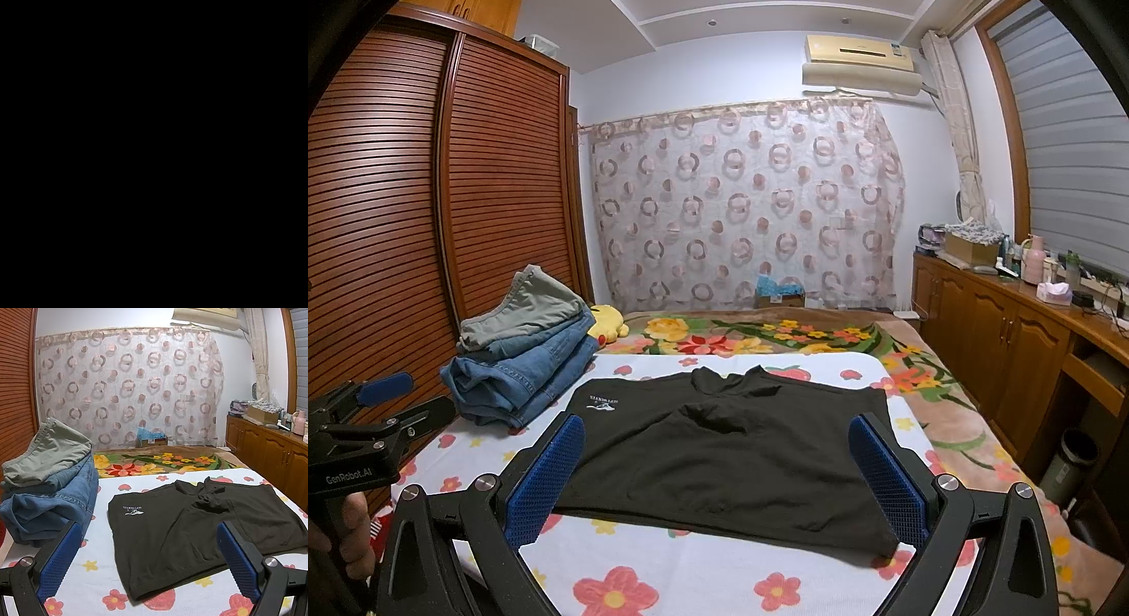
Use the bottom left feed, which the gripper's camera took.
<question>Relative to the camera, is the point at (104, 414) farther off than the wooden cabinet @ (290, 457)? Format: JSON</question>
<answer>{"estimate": true}</answer>
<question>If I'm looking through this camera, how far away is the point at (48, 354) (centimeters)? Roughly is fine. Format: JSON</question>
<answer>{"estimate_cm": 176}</answer>
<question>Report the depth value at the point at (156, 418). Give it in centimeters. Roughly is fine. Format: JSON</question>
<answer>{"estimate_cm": 222}</answer>
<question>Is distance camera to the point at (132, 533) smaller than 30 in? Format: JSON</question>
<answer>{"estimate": true}</answer>
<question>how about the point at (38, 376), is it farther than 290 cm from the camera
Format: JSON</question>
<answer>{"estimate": false}</answer>
